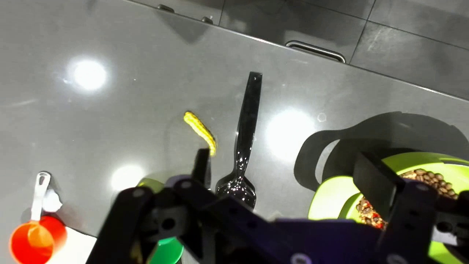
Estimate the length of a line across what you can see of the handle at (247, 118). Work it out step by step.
True span ~ 15.2 cm
Edge pixels: (238, 179), (255, 72)
Apparent span = sqrt((255 - 238)**2 + (179 - 72)**2) = 108 px
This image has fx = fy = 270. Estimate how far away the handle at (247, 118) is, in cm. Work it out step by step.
Distance from the camera = focal length * true span / apparent span = 270 * 15.2 / 108 = 38.0 cm
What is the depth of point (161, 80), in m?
0.357
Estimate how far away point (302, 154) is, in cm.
37.4
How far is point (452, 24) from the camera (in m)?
1.108
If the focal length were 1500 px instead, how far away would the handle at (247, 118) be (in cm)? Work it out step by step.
Distance from the camera = focal length * true span / apparent span = 1500 * 15.2 / 108 = 211.1 cm
